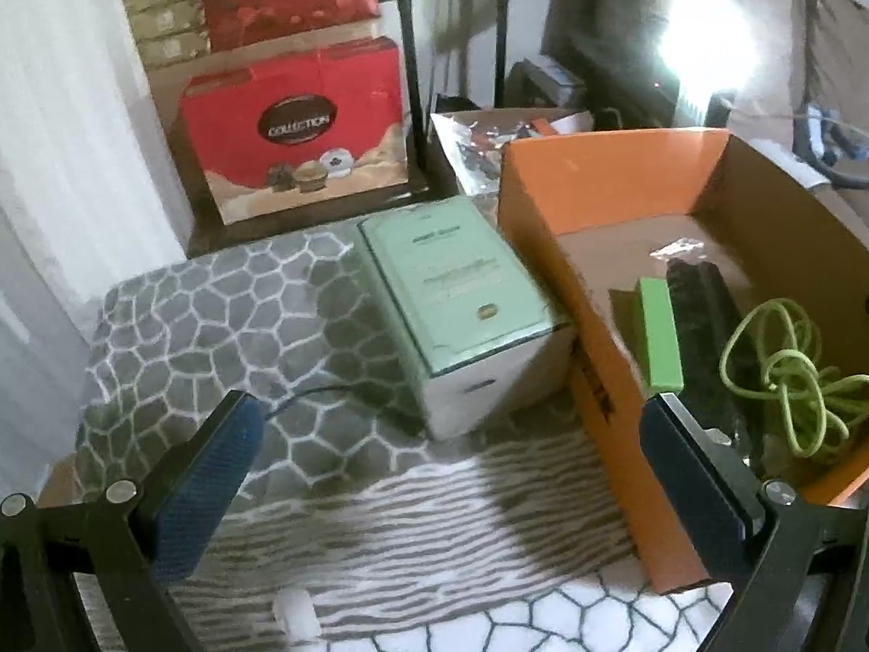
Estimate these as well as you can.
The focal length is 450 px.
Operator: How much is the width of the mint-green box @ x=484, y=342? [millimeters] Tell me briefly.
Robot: The real width of the mint-green box @ x=484, y=342 is roughly 80 mm.
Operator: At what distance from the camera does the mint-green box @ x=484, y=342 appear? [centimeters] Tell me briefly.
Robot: The depth of the mint-green box @ x=484, y=342 is 21 cm.
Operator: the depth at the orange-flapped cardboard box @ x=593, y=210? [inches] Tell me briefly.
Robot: From where the picture was taken, the orange-flapped cardboard box @ x=593, y=210 is about 15 in away.
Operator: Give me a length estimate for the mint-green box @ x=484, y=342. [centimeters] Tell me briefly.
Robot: The real-world length of the mint-green box @ x=484, y=342 comes to approximately 14 cm.
